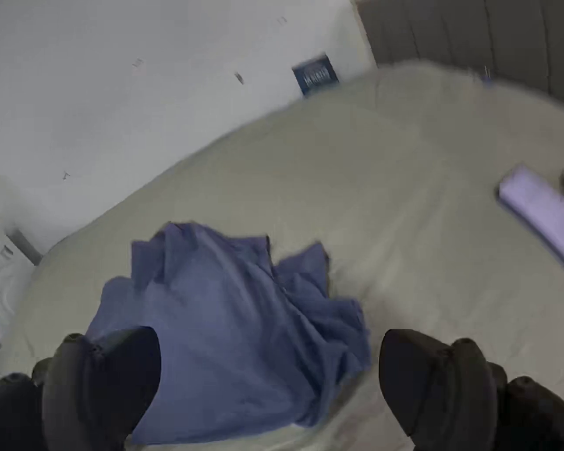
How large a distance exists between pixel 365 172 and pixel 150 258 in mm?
424

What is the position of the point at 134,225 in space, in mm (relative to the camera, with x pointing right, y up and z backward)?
(-458, -4, -687)

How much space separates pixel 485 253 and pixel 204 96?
3.467 feet

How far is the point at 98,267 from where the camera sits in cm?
58.6

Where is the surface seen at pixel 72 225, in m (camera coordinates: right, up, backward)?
(-1.166, -0.013, -1.063)

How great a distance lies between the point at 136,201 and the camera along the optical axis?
2.884 ft

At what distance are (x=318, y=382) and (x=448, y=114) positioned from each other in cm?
55.5

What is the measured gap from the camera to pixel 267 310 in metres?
0.276

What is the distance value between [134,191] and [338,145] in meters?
0.946

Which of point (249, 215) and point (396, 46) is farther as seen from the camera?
point (396, 46)

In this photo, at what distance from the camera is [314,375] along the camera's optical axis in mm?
212

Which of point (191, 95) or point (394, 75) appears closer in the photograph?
point (394, 75)

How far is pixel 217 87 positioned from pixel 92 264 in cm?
82.0

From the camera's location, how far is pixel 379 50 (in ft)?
2.618

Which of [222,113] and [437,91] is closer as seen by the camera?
[437,91]

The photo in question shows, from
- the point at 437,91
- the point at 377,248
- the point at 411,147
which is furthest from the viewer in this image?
the point at 437,91

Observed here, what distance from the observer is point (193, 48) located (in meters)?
0.793

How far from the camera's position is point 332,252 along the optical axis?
339 mm

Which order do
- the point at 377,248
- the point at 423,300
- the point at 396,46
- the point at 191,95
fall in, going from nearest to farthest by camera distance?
the point at 423,300, the point at 377,248, the point at 396,46, the point at 191,95

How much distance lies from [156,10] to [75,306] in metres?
1.085

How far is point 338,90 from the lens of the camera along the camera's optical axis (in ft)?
2.759

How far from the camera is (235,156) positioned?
75.1cm

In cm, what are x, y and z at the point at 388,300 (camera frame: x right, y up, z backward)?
(12.0, -8.5, -25.8)
